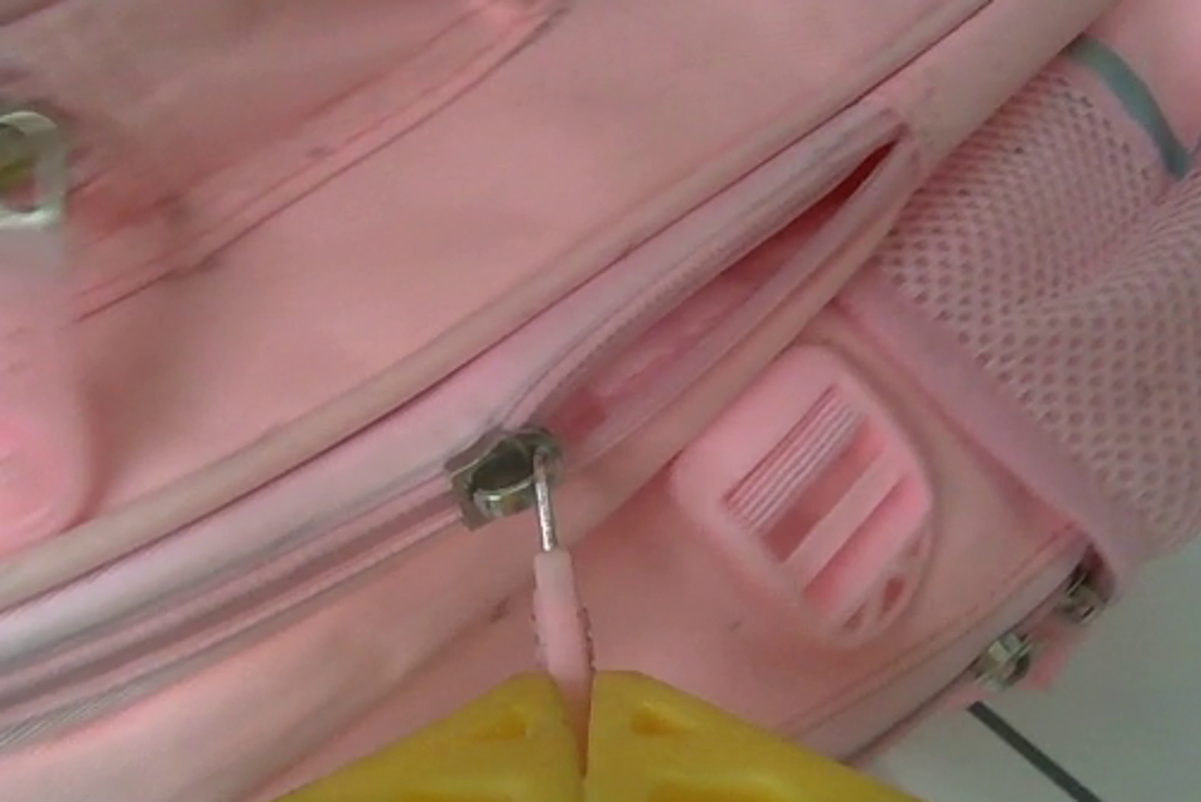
width across the pink buckle at <802, 482> (cm):
4
closest between the zipper slider at <17, 475> and the bag:
zipper slider
range to the pink buckle at <802, 482> (cm):
13
